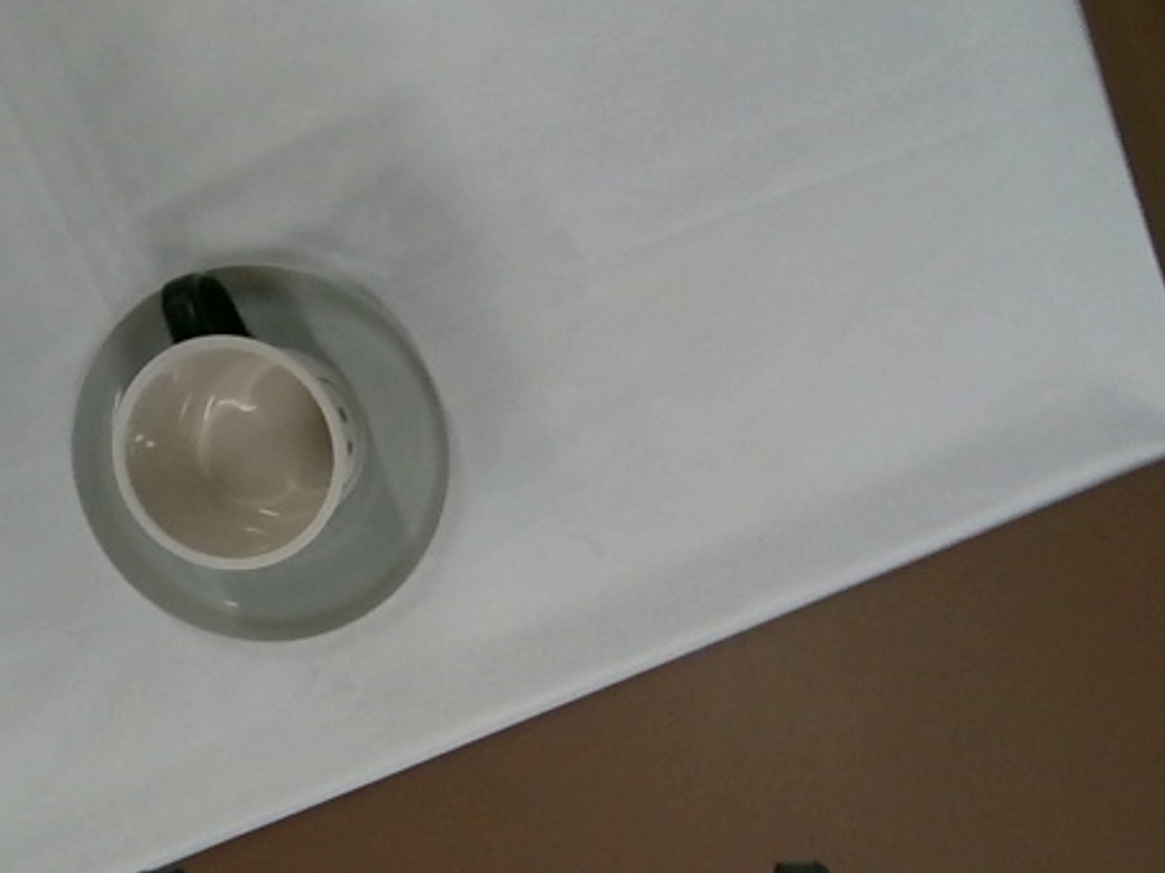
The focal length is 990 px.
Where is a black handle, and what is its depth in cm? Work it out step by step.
Pixel: (197, 307)
Endpoints: (162, 309), (233, 303)
Span in pixels = √((233 - 162)² + (309 - 303)²) = 71 px
Physical span ≈ 3.0 cm
Depth = focal length · physical span / span in pixels = 990 · 3.0 / 71 = 41.8 cm
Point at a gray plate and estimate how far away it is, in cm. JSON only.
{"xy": [369, 550], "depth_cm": 49.8}
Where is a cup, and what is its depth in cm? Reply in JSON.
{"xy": [238, 435], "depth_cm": 48.7}
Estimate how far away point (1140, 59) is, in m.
0.466
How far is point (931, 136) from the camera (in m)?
0.470
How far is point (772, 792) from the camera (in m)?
0.528
